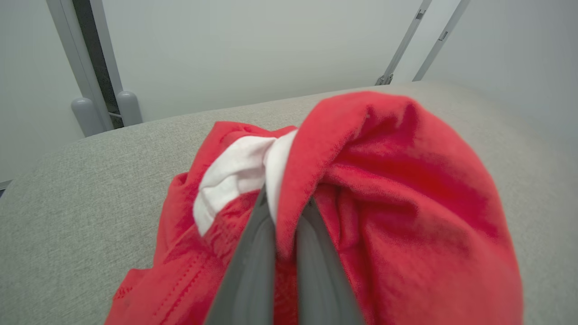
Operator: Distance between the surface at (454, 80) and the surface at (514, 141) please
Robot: 536 mm
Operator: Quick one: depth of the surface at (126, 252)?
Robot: 158 mm
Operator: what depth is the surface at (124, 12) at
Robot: 382 mm
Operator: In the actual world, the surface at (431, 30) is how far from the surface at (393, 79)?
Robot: 234 mm
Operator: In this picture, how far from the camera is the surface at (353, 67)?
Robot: 879 mm
